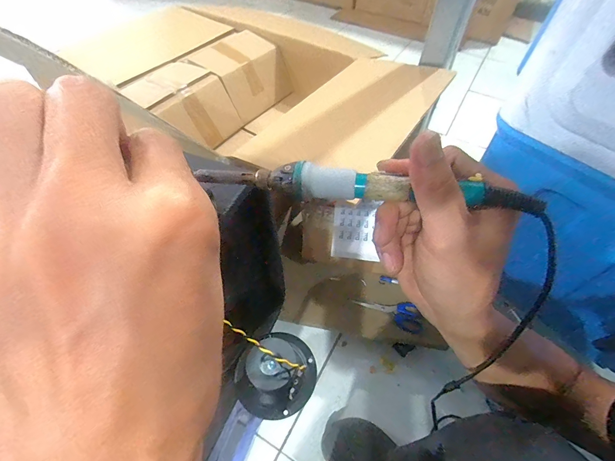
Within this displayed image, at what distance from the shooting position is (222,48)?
0.76 m

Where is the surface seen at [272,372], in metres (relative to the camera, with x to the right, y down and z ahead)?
(-0.039, 0.157, 0.350)

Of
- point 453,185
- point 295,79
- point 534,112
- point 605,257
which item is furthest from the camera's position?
point 295,79

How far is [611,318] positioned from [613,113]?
37.3 cm

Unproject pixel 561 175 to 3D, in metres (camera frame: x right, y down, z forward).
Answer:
(0.377, -0.081, 0.469)

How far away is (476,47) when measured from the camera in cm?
176.1

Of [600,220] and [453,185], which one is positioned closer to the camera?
[453,185]

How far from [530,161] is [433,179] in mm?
440

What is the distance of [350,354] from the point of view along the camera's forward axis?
0.72 metres

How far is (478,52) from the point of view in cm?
174.7

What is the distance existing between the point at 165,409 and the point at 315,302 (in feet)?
2.06

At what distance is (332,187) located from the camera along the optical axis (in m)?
0.19

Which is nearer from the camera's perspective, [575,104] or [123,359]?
[123,359]

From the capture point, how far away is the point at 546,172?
1.583 ft

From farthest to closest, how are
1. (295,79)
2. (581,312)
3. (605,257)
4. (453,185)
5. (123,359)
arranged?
(295,79) > (581,312) > (605,257) > (453,185) > (123,359)

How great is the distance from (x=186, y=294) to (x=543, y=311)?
750 millimetres

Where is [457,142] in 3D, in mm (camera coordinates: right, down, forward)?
(629, -367, 1323)

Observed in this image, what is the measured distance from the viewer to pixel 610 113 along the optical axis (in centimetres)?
37.0

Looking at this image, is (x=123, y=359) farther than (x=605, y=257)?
No

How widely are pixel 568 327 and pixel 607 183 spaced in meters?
0.33

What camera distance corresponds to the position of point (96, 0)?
191.2 cm

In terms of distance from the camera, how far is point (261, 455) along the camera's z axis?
23.79 inches

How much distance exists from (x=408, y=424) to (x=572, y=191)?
1.722 ft
